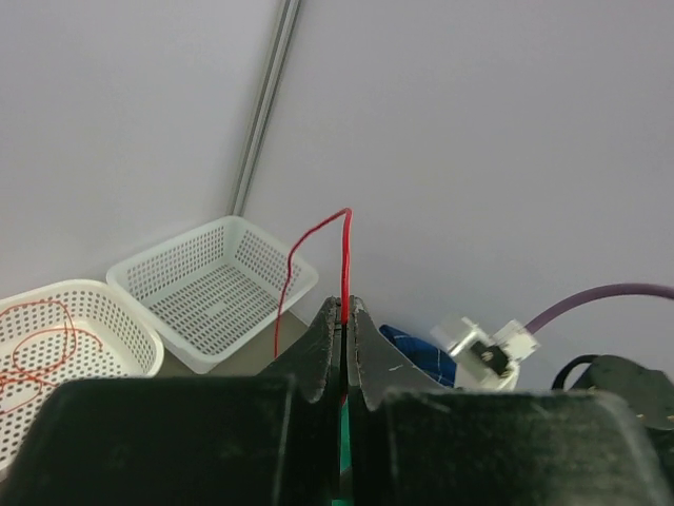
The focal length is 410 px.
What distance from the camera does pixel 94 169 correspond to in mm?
617

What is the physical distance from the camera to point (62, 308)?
0.689 meters

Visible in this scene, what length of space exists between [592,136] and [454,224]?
0.786ft

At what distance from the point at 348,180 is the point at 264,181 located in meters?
0.211

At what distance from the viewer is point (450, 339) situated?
0.287m

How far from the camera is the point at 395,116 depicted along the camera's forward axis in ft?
2.304

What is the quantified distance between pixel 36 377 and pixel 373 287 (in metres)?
0.591

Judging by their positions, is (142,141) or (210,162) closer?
(142,141)

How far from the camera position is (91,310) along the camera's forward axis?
0.712 meters

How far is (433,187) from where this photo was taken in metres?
0.710

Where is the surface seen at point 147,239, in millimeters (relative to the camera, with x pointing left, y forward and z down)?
(381, 803, -27)

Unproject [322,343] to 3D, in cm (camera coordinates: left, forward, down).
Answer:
(0.5, 9.8, 2.1)

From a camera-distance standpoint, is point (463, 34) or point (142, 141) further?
point (142, 141)

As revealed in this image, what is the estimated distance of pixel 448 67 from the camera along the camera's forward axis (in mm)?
632

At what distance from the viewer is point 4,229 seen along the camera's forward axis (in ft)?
1.838

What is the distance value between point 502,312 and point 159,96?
2.193ft

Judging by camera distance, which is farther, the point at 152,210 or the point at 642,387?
the point at 152,210

